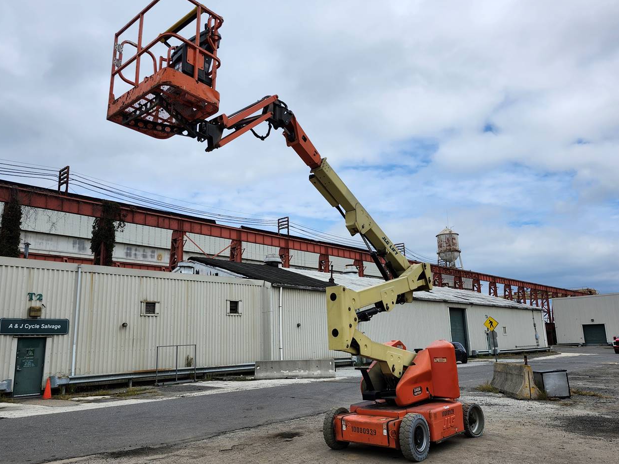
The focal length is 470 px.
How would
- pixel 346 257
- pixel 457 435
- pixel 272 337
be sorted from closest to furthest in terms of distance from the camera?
pixel 457 435 → pixel 272 337 → pixel 346 257

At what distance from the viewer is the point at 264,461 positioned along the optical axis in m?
6.81

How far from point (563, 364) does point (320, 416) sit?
2037 centimetres

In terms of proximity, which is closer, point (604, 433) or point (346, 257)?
point (604, 433)

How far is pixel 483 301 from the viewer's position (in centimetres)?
4256

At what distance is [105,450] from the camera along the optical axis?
7.52 metres

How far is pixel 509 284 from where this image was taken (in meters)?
61.2

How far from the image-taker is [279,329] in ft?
73.3

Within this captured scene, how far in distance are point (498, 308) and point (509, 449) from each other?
36956mm

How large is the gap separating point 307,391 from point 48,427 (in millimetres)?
7532

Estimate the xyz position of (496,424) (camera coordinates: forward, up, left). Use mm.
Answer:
(9407, -3785, -3665)

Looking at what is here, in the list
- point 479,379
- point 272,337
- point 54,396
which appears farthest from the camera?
point 272,337

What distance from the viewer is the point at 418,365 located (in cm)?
772

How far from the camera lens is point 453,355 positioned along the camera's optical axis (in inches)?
323

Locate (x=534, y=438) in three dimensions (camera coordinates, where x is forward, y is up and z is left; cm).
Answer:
(819, -351, -382)

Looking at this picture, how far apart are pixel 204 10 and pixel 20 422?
930 centimetres

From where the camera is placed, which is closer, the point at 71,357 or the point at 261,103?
the point at 261,103

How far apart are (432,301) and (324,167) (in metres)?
26.3

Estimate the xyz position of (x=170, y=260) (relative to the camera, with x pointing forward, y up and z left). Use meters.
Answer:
(29.98, -1.82, 8.88)

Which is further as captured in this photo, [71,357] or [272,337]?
[272,337]

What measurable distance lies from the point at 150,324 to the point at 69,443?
1051 cm

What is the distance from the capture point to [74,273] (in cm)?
1650

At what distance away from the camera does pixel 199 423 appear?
9693mm
